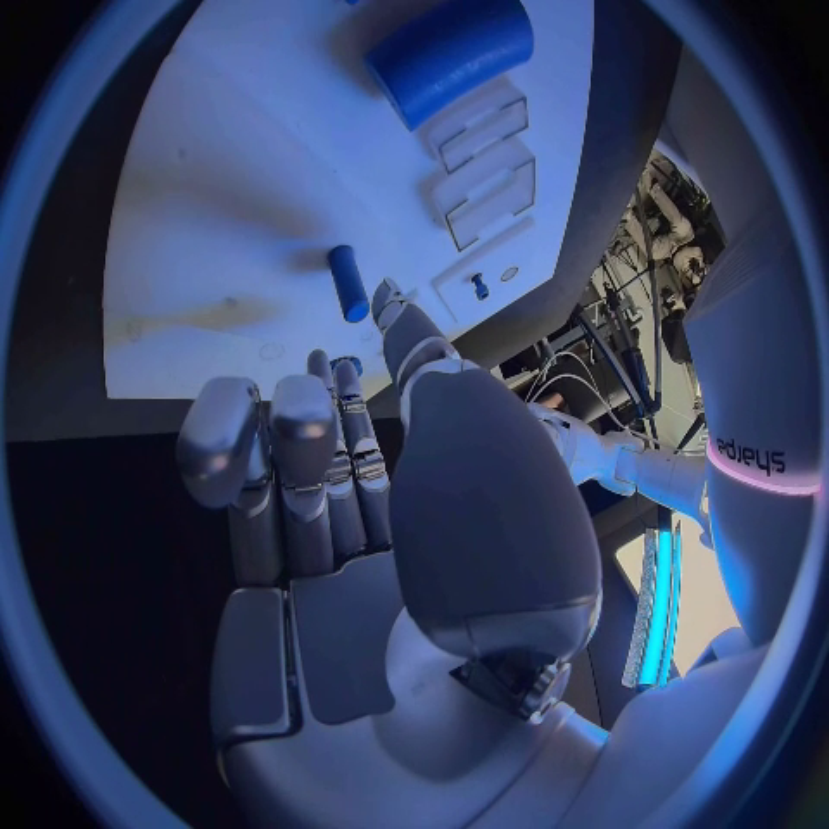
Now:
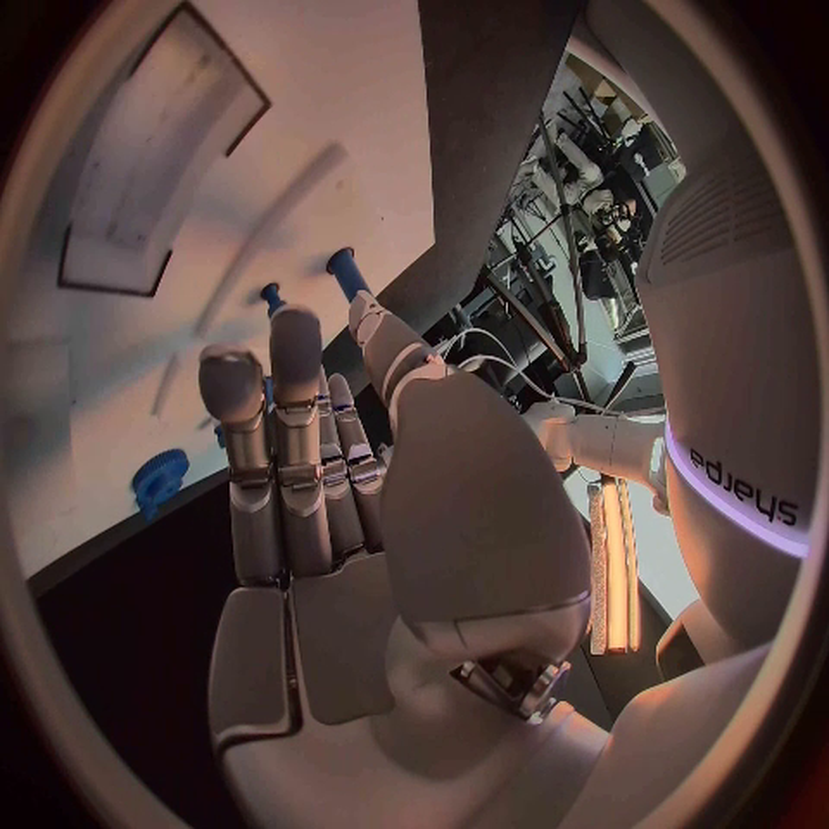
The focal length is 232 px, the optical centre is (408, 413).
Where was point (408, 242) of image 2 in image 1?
[539, 273]
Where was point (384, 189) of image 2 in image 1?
[539, 239]
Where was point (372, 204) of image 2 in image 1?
[531, 246]
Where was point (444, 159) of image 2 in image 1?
[570, 226]
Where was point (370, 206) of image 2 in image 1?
[530, 247]
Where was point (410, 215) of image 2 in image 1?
[545, 256]
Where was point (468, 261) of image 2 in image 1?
[568, 297]
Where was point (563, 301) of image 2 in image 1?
[646, 352]
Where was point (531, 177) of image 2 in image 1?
[624, 224]
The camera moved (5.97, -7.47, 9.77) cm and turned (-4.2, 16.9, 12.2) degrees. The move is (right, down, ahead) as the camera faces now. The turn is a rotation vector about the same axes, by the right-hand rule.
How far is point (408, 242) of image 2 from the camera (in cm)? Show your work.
Same point in image 1: (539, 273)
Lens distortion: too large to triangulate
Estimated depth ≈ 19.5 cm
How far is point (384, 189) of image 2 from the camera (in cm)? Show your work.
Same point in image 1: (539, 239)
Lens distortion: too large to triangulate
Estimated depth ≈ 11.9 cm
